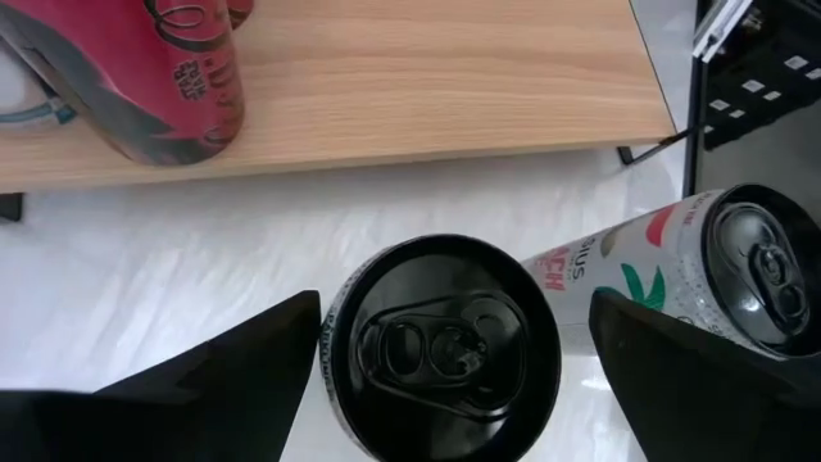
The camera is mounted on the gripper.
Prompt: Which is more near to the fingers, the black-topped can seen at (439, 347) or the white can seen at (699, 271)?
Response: black-topped can

